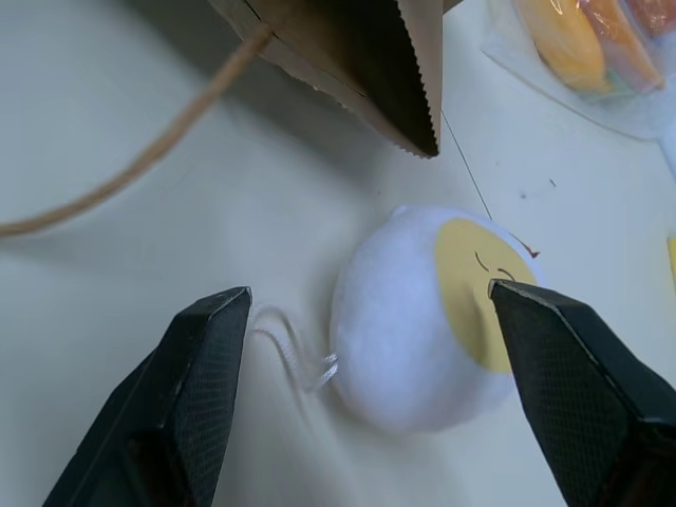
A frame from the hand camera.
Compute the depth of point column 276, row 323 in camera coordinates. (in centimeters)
12.8 cm

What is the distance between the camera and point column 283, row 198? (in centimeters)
14.9 cm

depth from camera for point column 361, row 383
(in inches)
4.5 in

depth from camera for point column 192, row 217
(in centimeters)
12.3 cm

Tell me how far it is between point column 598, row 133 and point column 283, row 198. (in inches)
14.0 in

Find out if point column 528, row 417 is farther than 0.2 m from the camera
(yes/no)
no

